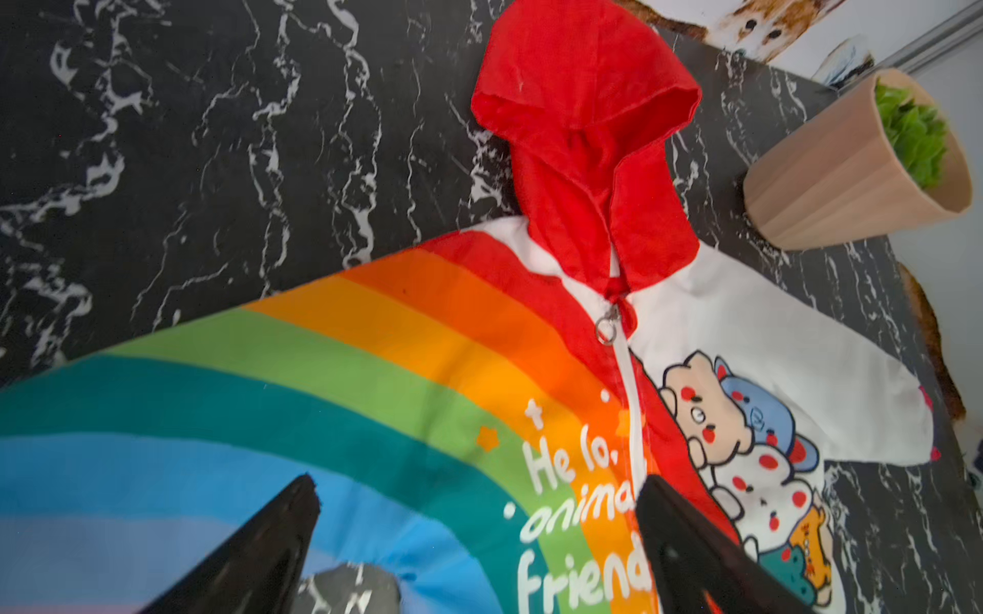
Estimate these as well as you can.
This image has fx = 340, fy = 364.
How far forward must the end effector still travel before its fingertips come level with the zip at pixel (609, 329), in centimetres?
Estimated 17.8 cm.
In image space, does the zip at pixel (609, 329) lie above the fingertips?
Yes.
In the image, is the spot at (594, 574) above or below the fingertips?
The spot at (594, 574) appears below the fingertips in the image.
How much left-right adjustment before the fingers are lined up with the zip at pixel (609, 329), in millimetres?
It comes to 104 mm right.
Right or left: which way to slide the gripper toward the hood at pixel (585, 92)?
For the hood at pixel (585, 92), it's right.
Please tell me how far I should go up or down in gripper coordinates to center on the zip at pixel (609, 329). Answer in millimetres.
You'd move 59 mm down.
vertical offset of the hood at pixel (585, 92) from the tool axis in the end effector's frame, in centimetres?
You'd move 10.4 cm up.
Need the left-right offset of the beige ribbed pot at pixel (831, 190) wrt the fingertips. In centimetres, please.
Around 31.7 cm right.
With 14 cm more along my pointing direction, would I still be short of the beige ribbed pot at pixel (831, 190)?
Yes
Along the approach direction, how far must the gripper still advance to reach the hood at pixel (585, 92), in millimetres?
282 mm along the approach axis.
